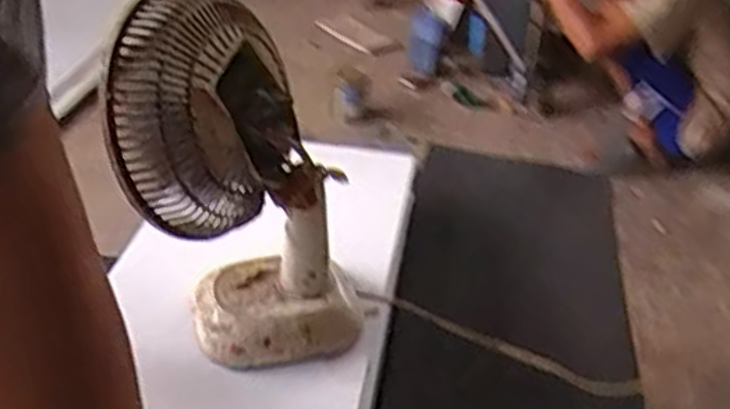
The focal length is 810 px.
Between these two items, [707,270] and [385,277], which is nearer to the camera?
[385,277]

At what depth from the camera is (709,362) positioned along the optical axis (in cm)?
149.0

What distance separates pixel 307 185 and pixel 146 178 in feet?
0.463

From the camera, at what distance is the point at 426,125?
220.7 centimetres

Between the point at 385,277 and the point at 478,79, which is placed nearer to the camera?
the point at 385,277

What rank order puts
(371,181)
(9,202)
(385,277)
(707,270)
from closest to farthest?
(9,202), (385,277), (371,181), (707,270)

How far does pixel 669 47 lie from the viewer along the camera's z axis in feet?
5.700

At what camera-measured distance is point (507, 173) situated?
1154 mm

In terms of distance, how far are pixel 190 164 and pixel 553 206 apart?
613 millimetres

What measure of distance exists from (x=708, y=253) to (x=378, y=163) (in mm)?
980

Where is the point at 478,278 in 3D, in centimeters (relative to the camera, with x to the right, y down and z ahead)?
(14.9, 9.8, 106.1)

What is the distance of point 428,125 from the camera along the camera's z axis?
2196 millimetres

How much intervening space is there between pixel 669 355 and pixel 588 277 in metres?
0.606

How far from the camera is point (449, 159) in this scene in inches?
46.58

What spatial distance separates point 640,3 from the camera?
170.5 centimetres

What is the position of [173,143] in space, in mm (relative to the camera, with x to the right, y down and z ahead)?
(-145, -46, 626)

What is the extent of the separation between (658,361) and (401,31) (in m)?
1.279

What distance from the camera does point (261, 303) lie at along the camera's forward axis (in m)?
0.779

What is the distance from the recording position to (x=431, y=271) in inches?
42.77

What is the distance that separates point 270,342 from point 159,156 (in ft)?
0.734

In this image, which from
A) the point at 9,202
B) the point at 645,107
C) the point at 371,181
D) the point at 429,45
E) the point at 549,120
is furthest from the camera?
the point at 429,45

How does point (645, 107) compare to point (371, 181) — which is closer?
point (371, 181)

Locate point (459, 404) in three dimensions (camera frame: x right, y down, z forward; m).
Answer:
(0.100, 0.213, 0.863)
